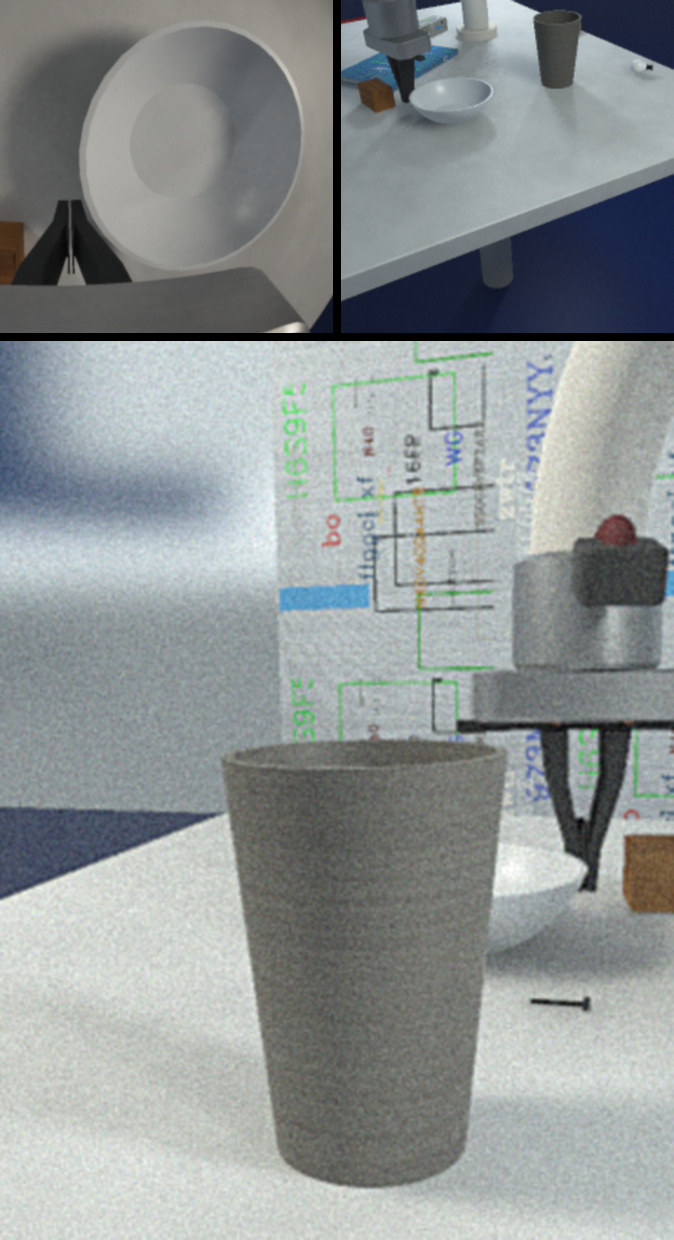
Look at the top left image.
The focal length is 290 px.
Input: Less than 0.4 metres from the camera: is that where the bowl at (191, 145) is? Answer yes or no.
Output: yes
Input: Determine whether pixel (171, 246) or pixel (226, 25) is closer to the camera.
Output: pixel (226, 25)
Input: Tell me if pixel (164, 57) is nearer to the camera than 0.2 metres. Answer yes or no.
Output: yes
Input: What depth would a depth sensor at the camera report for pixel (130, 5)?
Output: 0.142 metres
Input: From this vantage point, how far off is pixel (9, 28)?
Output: 0.123 metres
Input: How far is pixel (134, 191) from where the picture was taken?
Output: 0.163 metres
